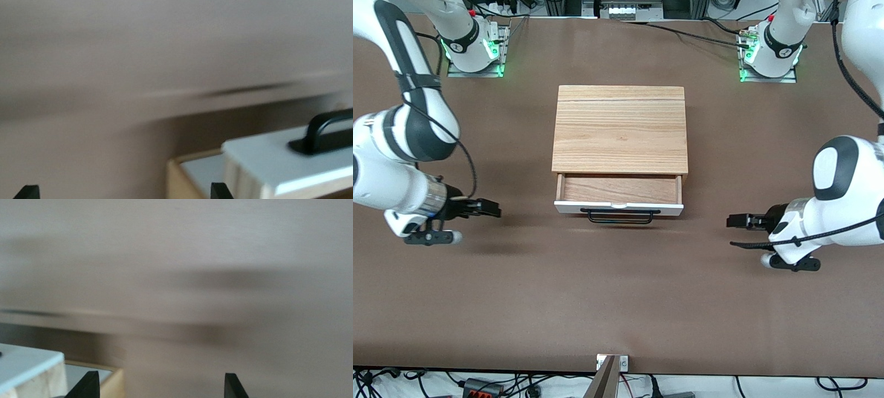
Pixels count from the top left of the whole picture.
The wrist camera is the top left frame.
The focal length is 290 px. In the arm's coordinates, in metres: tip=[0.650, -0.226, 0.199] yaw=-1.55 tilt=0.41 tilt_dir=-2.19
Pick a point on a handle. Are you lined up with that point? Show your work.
Handle: at (344, 138)
Where the gripper would land: (80, 81)
Offset right in the image ≈ 0.225 m
Offset up in the image ≈ -0.033 m
Image right, in the arm's axes = (cos(yaw), sin(yaw)) = (cos(-1.55), sin(-1.55)) = (0.021, -1.000)
Image up, in the arm's axes = (-sin(yaw), cos(yaw)) = (1.000, 0.021)
Move = offset right · image right + offset up · image up = 0.225 · (0.021, -1.000) + (-0.033) · (1.000, 0.021) = (-0.028, -0.226) m
New position = tip + move = (0.650, -0.226) + (-0.028, -0.226) = (0.622, -0.452) m
Length of the move = √((-0.028)² + (-0.226)²) = 0.228 m
Lined up (within 0.02 m)? 0.228 ≥ 0.02, so no
